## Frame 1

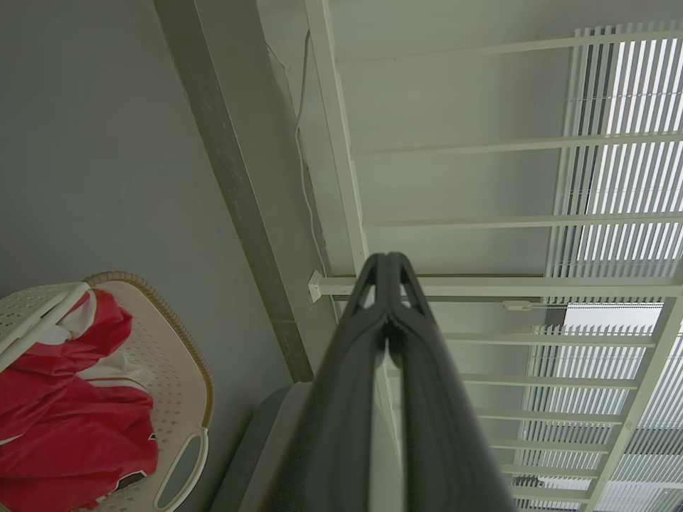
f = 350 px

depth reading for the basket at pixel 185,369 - 50.4 cm
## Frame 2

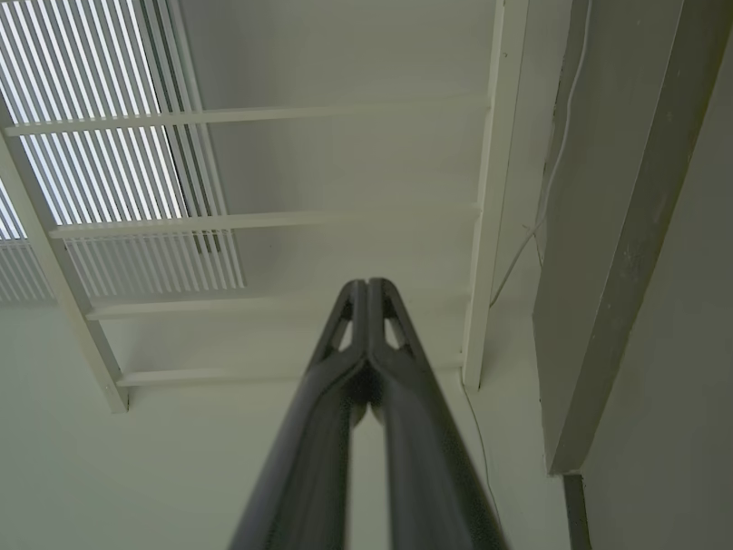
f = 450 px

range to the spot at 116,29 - 69.7 cm
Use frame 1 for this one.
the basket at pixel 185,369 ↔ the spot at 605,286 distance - 94.9 cm
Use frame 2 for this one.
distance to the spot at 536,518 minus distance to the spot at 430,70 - 15.7 cm
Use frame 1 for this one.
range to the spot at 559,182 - 76.6 cm
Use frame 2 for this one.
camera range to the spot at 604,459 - 93.8 cm
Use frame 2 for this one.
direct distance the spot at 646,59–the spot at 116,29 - 81.2 cm
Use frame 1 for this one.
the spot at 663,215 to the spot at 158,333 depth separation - 23.7 cm
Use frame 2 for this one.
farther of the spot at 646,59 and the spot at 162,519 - the spot at 162,519
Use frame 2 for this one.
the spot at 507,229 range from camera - 105.8 cm
